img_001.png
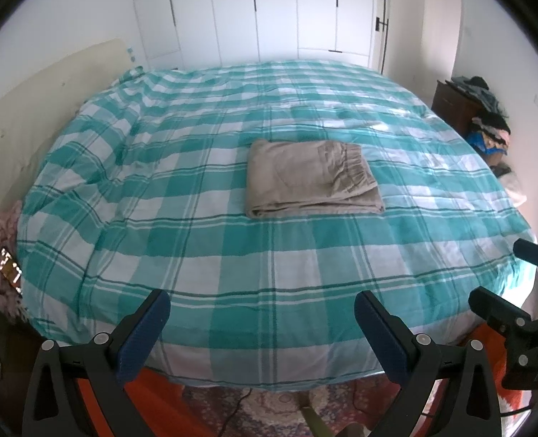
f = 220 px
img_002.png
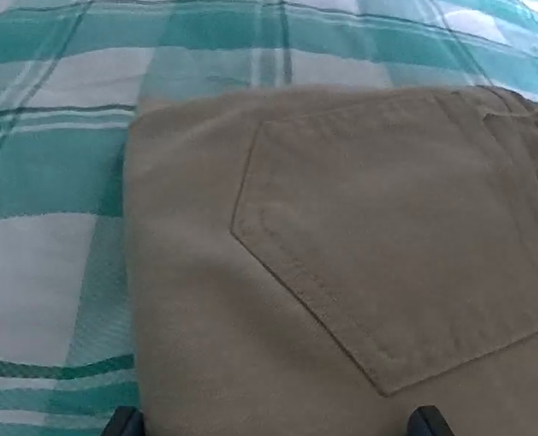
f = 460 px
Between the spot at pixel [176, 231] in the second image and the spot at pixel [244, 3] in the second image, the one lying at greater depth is the spot at pixel [244, 3] in the second image.
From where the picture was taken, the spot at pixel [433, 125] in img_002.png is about 0.19 meters away.
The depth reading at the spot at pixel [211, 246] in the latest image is 0.14 meters.
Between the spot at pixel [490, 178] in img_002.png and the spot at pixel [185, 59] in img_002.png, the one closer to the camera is the spot at pixel [490, 178] in img_002.png.
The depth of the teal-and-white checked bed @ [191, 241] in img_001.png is 0.42 meters.
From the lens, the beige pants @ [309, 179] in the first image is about 0.49 meters away.
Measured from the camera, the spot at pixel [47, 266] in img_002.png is 0.18 meters away.
